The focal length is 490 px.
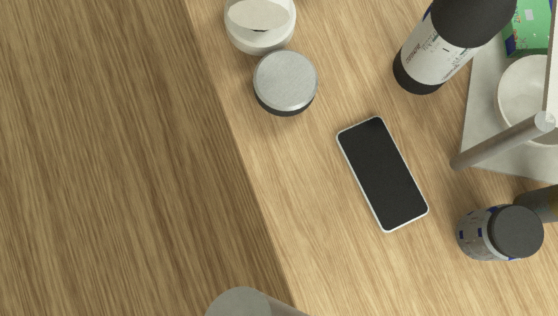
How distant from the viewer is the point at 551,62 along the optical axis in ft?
1.520

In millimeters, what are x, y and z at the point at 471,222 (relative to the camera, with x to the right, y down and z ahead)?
(231, 77, 584)

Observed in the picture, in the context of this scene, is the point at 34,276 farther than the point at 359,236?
Yes

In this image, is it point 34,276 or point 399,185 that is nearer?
point 399,185

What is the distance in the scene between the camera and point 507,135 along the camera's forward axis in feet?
1.640

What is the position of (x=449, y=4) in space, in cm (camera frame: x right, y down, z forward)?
(17.0, -15.3, 48.4)

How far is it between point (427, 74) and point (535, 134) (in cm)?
17.3

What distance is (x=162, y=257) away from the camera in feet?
4.867

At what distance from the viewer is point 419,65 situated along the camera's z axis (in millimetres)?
594

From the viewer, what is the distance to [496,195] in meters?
0.643

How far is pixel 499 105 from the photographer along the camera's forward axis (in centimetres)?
60.8

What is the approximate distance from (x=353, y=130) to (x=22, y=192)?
1.248 metres

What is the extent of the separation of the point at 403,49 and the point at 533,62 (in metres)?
0.175

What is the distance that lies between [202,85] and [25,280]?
0.806 meters

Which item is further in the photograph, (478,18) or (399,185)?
(399,185)

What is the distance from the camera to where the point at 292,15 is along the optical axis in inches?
25.38

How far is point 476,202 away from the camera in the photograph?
64.0 centimetres
